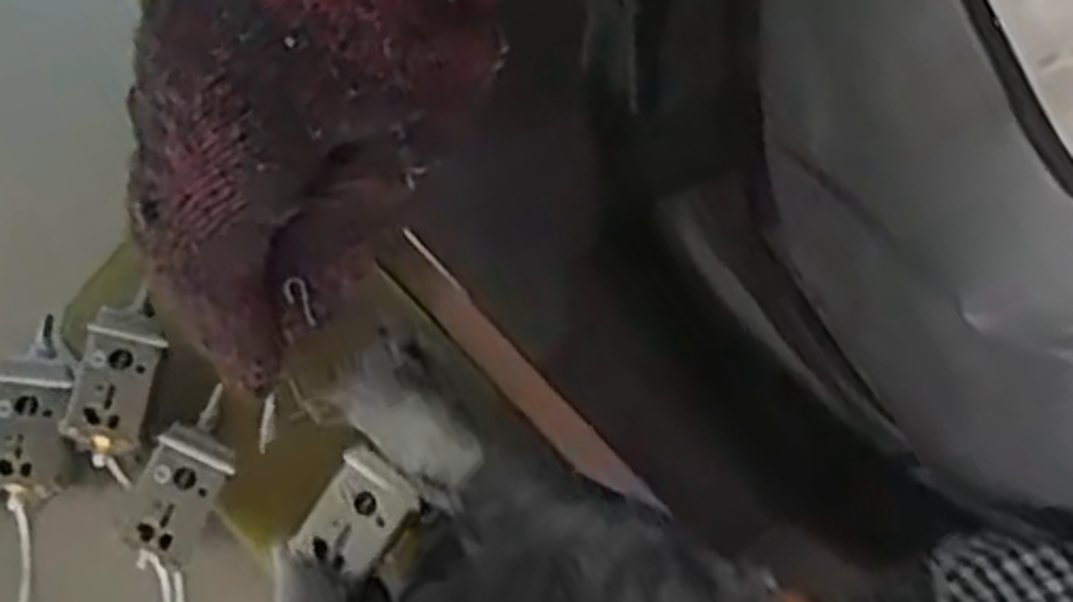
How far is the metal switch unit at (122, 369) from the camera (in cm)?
37.2
